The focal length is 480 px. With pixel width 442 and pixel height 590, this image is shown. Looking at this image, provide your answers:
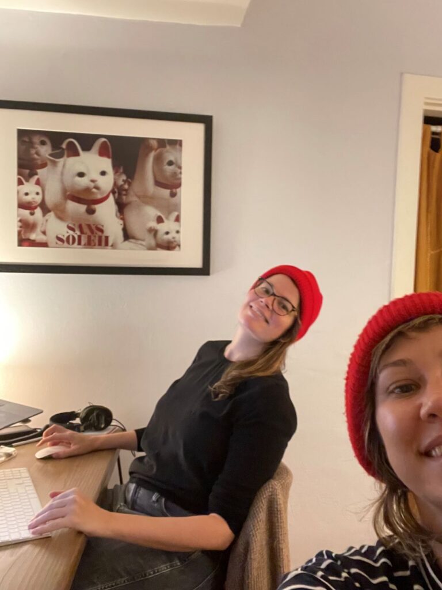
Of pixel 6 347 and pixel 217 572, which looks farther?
pixel 6 347

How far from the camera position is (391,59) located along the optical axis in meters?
1.96

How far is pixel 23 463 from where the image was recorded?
1324 millimetres

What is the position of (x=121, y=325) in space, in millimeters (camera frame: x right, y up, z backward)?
(-380, -118, -1847)

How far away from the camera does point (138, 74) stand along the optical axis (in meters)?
1.81

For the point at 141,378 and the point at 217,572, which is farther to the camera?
the point at 141,378

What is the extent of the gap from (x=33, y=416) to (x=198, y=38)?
4.88 ft

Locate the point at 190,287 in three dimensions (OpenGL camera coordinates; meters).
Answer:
(-0.12, 0.03, -1.88)

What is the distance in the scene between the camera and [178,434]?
132cm

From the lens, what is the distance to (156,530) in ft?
3.50

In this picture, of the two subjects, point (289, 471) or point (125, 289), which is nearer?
point (289, 471)

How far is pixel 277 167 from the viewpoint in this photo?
1912mm

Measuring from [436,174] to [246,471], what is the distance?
170 centimetres

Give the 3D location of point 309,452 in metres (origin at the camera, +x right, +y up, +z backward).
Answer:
(0.36, -0.64, -1.97)

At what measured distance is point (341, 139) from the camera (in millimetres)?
1946

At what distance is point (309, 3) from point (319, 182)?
2.29ft

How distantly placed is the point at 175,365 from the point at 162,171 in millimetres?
746

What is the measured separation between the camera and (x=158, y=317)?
1868mm

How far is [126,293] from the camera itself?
1844 millimetres

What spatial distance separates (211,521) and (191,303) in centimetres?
92

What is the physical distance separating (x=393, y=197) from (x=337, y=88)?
1.62 feet
